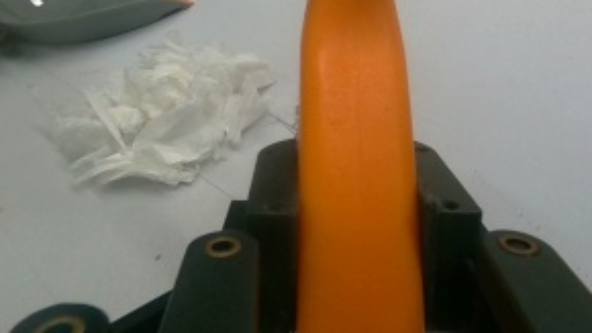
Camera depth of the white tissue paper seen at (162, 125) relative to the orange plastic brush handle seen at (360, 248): farther.
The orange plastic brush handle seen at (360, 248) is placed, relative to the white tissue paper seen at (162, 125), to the right in this shot.
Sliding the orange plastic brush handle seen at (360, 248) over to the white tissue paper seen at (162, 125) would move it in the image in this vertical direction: up.
